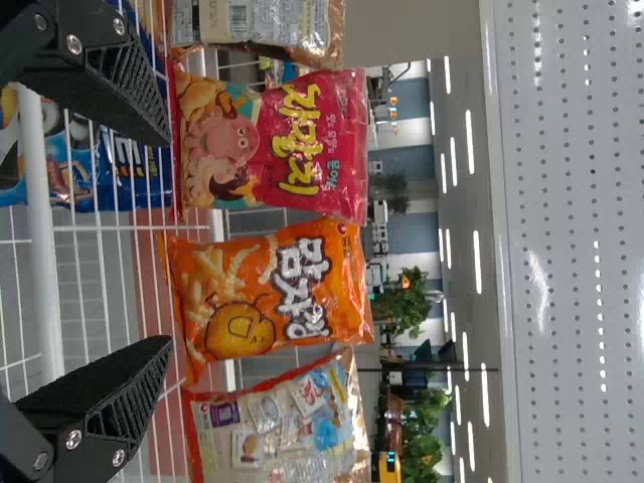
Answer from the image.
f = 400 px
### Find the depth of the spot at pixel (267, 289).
Its depth is about 16.9 in.

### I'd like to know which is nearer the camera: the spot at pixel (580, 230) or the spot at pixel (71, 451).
The spot at pixel (71, 451) is nearer.

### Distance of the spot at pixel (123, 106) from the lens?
Somewhere near 5.2 in.

